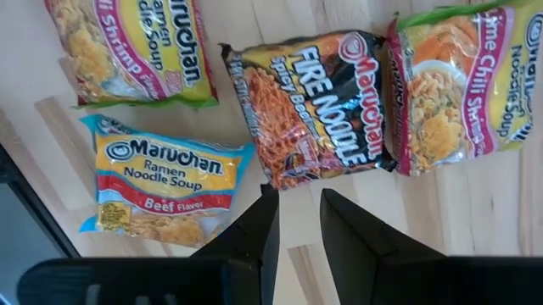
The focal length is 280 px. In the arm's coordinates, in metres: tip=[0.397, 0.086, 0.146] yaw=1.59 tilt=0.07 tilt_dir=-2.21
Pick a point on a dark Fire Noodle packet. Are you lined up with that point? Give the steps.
Dark Fire Noodle packet: at (318, 107)
Going straight down, the gripper lands at: (297, 135)
Gap right in the image ~ 0.013 m
Gap up in the image ~ 0.023 m
Image right, in the arm's axes = (cos(yaw), sin(yaw)) = (cos(1.59), sin(1.59)) = (-0.019, 1.000)
Image up, in the arm's axes = (-sin(yaw), cos(yaw)) = (-1.000, -0.019)
Move = gap right * image right + gap up * image up = 0.013 * (-0.019, 1.000) + 0.023 * (-1.000, -0.019) = (-0.023, 0.013) m
New position = tip + move = (0.397, 0.086) + (-0.023, 0.013) = (0.374, 0.099) m
Length of the move = sqrt((-0.023)**2 + 0.013**2) = 0.026 m
Lined up (within 0.02 m)? 0.026 >= 0.02, so no
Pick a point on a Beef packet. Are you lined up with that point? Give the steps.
Beef packet: at (161, 183)
Going straight down, the gripper lands at: (297, 135)
Gap right in the image ~ -0.117 m
Gap up in the image ~ -0.048 m
Image right, in the arm's axes = (cos(yaw), sin(yaw)) = (cos(1.59), sin(1.59)) = (-0.019, 1.000)
Image up, in the arm's axes = (-sin(yaw), cos(yaw)) = (-1.000, -0.019)
Move = gap right * image right + gap up * image up = -0.117 * (-0.019, 1.000) + (-0.048) * (-1.000, -0.019) = (0.050, -0.116) m
New position = tip + move = (0.397, 0.086) + (0.050, -0.116) = (0.447, -0.030) m
Length of the move = sqrt(0.050**2 + (-0.116)**2) = 0.126 m
Lined up (within 0.02 m)? 0.126 >= 0.02, so no
